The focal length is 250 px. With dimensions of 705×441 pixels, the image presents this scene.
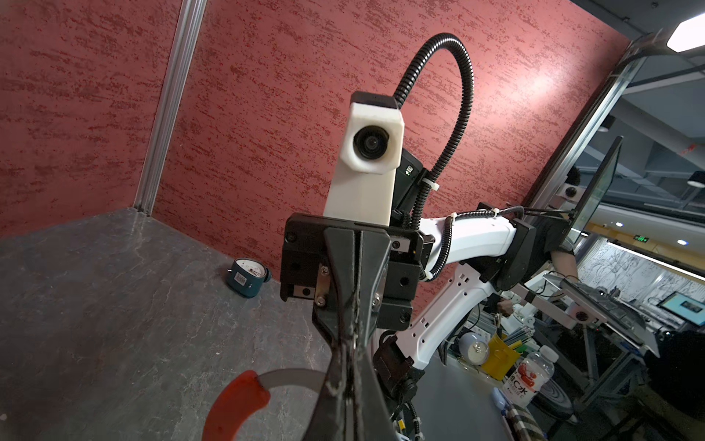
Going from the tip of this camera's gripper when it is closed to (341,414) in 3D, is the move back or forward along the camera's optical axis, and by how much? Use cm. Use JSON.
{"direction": "back", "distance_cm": 2.9}

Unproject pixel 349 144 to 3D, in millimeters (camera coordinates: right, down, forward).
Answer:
(0, -42, 149)

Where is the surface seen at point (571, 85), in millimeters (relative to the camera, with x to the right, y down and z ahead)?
(572, -322, 638)

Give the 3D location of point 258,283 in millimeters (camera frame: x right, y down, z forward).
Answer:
(-227, 150, 616)

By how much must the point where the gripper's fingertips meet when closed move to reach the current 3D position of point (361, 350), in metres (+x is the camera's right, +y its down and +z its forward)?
(0.005, -0.006, -0.004)

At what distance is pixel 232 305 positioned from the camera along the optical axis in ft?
1.88

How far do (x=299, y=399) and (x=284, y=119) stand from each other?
0.62 m

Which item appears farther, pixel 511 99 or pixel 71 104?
pixel 511 99

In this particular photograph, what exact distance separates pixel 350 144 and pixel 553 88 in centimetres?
77.2

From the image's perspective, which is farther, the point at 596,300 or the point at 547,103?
the point at 547,103

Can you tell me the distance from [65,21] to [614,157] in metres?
1.06

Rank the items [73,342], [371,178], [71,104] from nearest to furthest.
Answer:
[371,178] → [73,342] → [71,104]

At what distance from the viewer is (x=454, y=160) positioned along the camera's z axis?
69.4 cm

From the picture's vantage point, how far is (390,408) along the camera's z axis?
1.387 feet

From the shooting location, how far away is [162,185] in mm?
757

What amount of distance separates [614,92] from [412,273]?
80.4cm

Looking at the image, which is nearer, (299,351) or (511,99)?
(299,351)

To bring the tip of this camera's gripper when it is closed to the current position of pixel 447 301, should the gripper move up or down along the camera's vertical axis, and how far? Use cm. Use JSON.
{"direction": "down", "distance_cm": 8.9}

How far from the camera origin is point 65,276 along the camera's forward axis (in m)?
0.45

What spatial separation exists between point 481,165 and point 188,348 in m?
0.79

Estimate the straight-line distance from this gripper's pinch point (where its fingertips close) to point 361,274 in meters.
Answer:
0.04

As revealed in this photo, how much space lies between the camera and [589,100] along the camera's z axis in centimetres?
64.2

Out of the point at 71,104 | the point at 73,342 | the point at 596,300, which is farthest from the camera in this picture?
the point at 596,300

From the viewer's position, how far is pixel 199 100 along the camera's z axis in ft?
2.27

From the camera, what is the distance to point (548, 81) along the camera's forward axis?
2.094ft

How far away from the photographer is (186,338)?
0.46 m

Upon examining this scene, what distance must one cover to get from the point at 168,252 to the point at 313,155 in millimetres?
439
